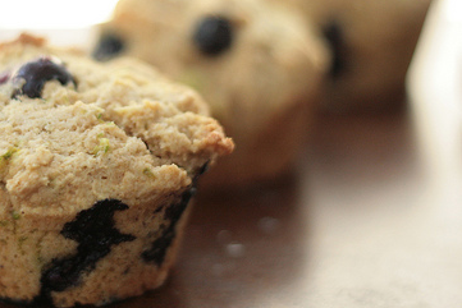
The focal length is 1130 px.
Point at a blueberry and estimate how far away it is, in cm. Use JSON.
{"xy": [87, 248], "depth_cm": 25.4}
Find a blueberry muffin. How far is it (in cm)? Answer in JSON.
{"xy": [59, 173], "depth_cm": 24.2}
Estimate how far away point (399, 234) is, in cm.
30.8
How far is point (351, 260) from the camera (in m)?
0.292
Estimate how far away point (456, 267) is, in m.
0.289
